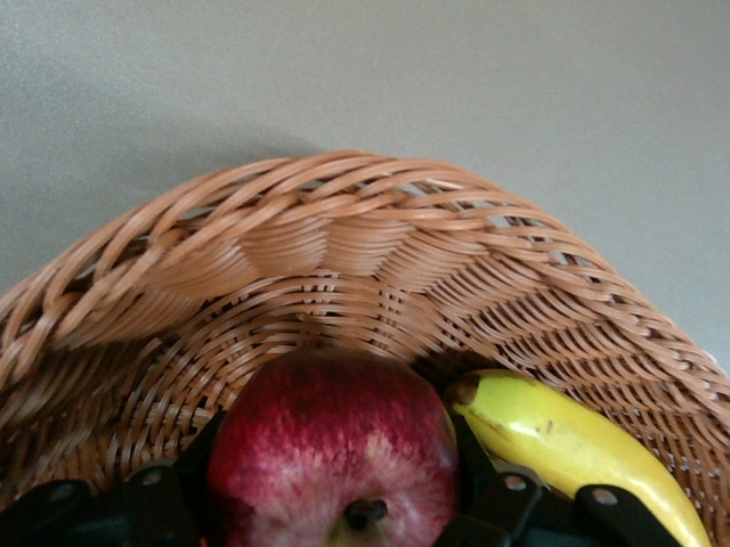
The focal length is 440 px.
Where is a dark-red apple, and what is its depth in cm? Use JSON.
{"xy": [331, 450], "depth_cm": 9.9}
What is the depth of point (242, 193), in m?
0.103
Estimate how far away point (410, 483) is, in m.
0.103
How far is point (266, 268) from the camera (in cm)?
14.4
